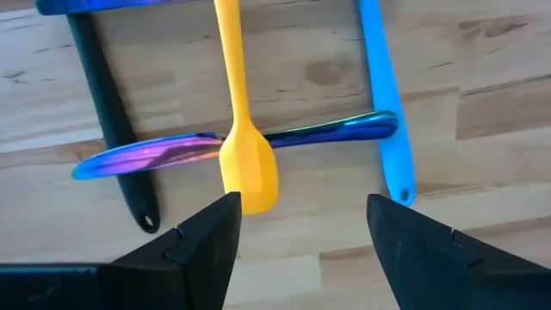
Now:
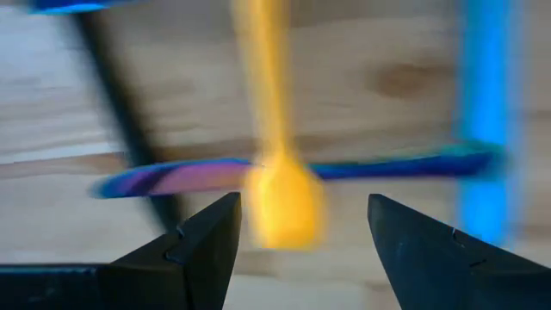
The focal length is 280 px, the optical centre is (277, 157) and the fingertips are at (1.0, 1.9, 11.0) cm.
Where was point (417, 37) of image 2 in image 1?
[334, 43]
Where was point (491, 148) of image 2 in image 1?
[393, 117]
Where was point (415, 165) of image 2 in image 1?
[342, 133]
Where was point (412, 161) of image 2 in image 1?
[340, 129]
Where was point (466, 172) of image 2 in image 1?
[379, 137]
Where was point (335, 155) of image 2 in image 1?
[281, 128]
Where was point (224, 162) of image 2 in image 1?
[194, 136]
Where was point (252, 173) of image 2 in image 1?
[218, 143]
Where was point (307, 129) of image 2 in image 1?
[259, 111]
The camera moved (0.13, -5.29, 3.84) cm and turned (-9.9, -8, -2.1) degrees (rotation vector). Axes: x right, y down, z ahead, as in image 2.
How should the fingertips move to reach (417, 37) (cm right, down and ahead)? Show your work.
In image 1: (334, 43)
Lens distortion: small
Without the rotation = (334, 43) rotated by (9.9, 8, 2.1) degrees = (390, -22)
Disparity in y = -22 - 37 = -59 px
Pixels from centre = -22 - 157 = -179 px
Depth = (focal length * move down - pixels from centre * move ahead) / disparity = (280 * (-5.29) - (-179) * 3.84) / (-59) = (-1481.2 - (-687.36)) / (-59) = -793.84 / (-59) = 13.5 cm
Right of the camera = (x - centre x) * depth / focal length = (417 - 277) * 13.5 / 280 = 6.8 cm
Down from the camera = (y - centre y) * depth / focal length = (37 - 157) * 13.5 / 280 = -5.8 cm
Offset = (right, down, depth) - fingertips = (6.8, -5.8, 13.5) - (1.0, 1.9, 11.0) = (5.8, -7.7, 2.5) cm
Between the fingers? no
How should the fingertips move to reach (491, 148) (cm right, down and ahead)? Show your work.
In image 1: (393, 117)
Lens distortion: small
Without the rotation = (393, 117) rotated by (9.9, 8, 2.1) degrees = (451, 66)
Disparity in y = 66 - 148 = -82 px
Pixels from centre = 66 - 157 = -91 px
Depth = (focal length * move down - pixels from centre * move ahead) / disparity = (280 * (-5.29) - (-91) * 3.84) / (-82) = (-1481.2 - (-349.44)) / (-82) = -1131.76 / (-82) = 13.8 cm
Right of the camera: about 10.7 cm
Down from the camera: about -0.5 cm
Offset = (right, down, depth) - fingertips = (10.7, -0.5, 13.8) - (1.0, 1.9, 11.0) = (9.7, -2.4, 2.8) cm
Between the fingers? no
